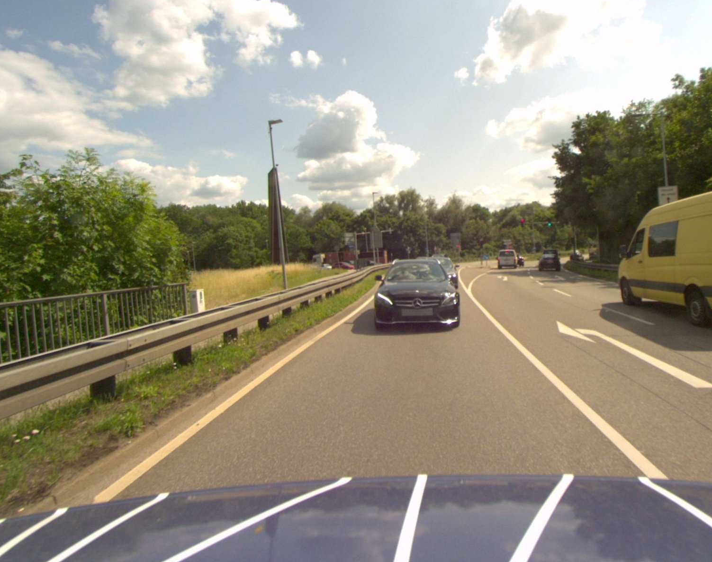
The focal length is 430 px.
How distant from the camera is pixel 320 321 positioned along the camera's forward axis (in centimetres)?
1000

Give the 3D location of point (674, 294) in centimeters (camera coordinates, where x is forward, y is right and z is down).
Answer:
(827, 687, 30)

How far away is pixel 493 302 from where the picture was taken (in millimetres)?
14571

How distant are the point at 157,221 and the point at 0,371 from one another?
16.2 ft

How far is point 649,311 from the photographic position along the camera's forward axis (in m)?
9.89

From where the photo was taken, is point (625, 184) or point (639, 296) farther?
point (625, 184)

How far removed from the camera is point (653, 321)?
931cm

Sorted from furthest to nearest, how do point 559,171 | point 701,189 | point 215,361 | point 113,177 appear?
point 559,171, point 701,189, point 113,177, point 215,361

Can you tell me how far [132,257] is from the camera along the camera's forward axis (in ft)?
33.0

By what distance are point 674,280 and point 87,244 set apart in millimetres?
11364

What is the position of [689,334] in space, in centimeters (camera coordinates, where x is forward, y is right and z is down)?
(774, 675, 110)

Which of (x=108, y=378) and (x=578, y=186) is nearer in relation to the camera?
(x=108, y=378)

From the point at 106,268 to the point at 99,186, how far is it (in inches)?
68.3

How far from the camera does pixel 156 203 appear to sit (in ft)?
31.5

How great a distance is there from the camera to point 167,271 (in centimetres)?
1035

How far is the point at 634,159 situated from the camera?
23988 millimetres

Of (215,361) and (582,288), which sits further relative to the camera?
(582,288)

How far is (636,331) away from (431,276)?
4757 mm

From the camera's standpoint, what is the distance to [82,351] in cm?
844

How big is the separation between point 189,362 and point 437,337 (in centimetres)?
461

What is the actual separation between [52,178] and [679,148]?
25.9 m

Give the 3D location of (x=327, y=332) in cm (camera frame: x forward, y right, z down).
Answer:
(968, -50, 110)

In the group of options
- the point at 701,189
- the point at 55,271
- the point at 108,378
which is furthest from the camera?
the point at 701,189
